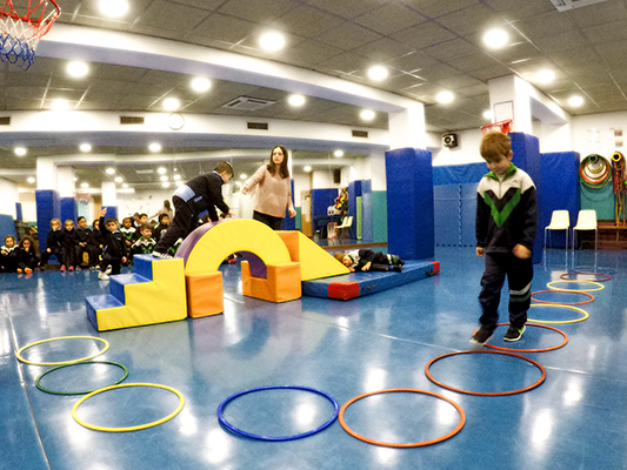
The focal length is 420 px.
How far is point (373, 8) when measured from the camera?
17.0 ft

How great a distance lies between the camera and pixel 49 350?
3.20m

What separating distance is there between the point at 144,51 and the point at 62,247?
534cm

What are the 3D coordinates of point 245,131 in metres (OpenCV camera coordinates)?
(-1.67, -2.54, 10.14)

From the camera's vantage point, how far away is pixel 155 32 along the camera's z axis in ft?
18.4

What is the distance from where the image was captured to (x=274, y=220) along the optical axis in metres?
5.46

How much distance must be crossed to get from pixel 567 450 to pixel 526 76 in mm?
8010

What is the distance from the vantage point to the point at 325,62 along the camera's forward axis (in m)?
6.93

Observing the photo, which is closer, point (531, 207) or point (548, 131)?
point (531, 207)

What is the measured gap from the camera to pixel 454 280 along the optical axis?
5942mm

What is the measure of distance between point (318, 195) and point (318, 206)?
0.45 metres

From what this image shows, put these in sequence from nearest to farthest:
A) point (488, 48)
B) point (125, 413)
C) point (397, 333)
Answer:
point (125, 413), point (397, 333), point (488, 48)

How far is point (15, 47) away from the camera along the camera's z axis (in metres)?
4.36

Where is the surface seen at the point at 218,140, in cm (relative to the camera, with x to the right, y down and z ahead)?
(-238, -237, 1038)

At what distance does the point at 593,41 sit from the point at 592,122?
5408 mm

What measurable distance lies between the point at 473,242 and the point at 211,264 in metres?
9.07

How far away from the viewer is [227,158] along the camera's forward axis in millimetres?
12121

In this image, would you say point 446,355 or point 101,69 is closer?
point 446,355

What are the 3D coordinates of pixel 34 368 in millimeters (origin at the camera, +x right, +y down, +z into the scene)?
(-1878, 899, 2798)

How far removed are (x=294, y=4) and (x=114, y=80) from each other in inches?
153

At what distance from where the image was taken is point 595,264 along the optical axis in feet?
23.3

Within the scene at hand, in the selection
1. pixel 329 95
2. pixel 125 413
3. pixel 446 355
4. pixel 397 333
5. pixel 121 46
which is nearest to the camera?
pixel 125 413

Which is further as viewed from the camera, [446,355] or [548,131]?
[548,131]
